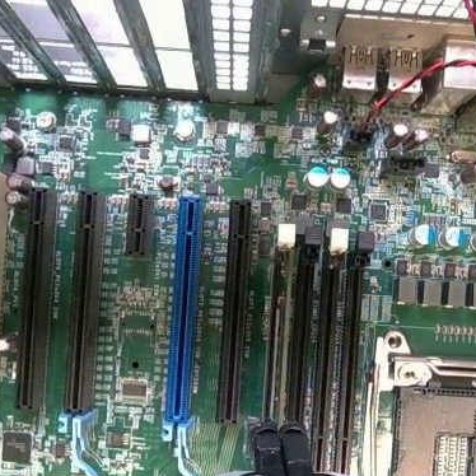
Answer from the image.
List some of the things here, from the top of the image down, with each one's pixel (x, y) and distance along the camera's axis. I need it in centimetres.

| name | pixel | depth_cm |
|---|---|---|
| black expansion slot | [91, 213] | 20.2 |
| black expansion slot | [140, 217] | 20.2 |
| black expansion slot | [308, 253] | 19.7 |
| black expansion slot | [238, 261] | 20.5 |
| black memory slot | [355, 275] | 20.6 |
| black memory slot | [278, 289] | 20.8 |
| black expansion slot | [36, 290] | 20.2 |
| blue expansion slot | [185, 311] | 20.3 |
| black memory slot | [326, 360] | 20.7 |

